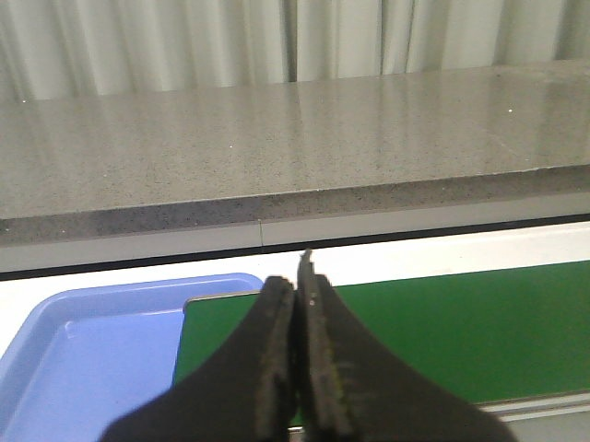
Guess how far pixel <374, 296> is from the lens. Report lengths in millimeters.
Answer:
Around 438mm.
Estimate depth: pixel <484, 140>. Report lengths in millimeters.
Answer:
Approximately 722mm.
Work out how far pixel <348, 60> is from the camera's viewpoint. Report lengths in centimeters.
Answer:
The depth is 119.3cm.
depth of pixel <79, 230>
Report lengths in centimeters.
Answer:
Its depth is about 58.9cm.
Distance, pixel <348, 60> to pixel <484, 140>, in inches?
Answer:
About 22.4in.
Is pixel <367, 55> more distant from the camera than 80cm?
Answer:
yes
